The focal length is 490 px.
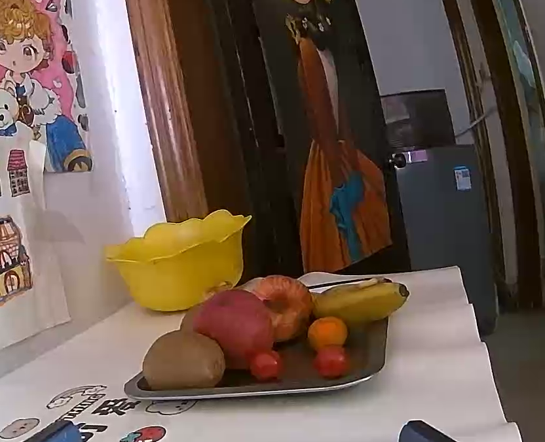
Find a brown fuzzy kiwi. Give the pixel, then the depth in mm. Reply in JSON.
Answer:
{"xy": [184, 360], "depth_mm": 356}

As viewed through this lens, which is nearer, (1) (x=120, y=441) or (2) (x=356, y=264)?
(1) (x=120, y=441)

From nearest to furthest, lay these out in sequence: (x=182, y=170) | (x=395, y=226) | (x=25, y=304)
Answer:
(x=25, y=304)
(x=182, y=170)
(x=395, y=226)

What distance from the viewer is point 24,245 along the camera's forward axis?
1.877ft

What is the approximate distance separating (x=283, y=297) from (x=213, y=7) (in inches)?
30.73

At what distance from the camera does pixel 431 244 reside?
6.638 ft

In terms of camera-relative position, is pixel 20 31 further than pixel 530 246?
No

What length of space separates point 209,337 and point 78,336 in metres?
0.323

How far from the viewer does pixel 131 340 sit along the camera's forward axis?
0.558 meters

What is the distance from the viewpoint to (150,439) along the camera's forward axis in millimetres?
292

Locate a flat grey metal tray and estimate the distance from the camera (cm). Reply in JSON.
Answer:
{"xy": [355, 374], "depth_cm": 31.4}

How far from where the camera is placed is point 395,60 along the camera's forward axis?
2514mm

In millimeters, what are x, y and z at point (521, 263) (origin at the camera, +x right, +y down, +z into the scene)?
(1313, 178, 2346)

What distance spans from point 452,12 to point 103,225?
236.1 centimetres

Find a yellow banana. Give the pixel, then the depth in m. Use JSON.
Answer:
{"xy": [359, 302], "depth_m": 0.413}

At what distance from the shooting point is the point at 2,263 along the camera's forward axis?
527 mm

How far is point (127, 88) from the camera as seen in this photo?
32.39 inches

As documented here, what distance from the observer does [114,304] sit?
739 mm

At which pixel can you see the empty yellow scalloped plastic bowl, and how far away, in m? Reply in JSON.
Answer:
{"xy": [179, 265], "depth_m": 0.627}

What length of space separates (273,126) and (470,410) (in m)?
0.913

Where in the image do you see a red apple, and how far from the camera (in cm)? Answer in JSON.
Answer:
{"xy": [235, 325], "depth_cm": 37.9}

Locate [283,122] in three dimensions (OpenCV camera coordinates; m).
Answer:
(0.028, -0.232, 1.141)
